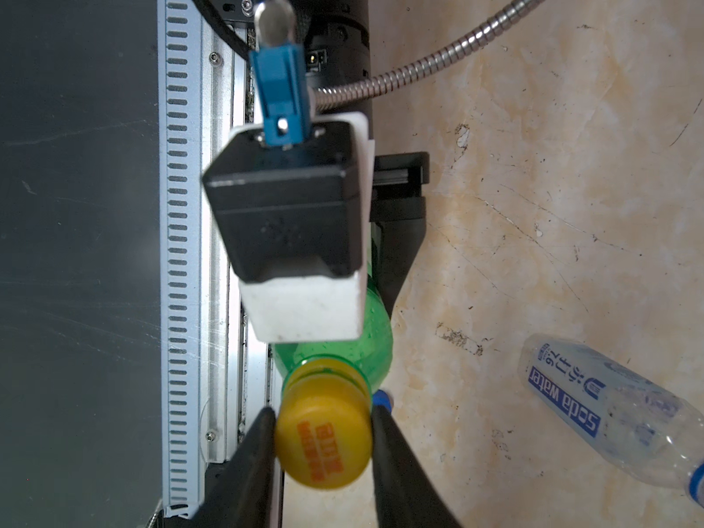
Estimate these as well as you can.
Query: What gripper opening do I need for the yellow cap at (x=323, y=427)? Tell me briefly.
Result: The span of the yellow cap at (x=323, y=427) from edge to edge is 2.6 centimetres.
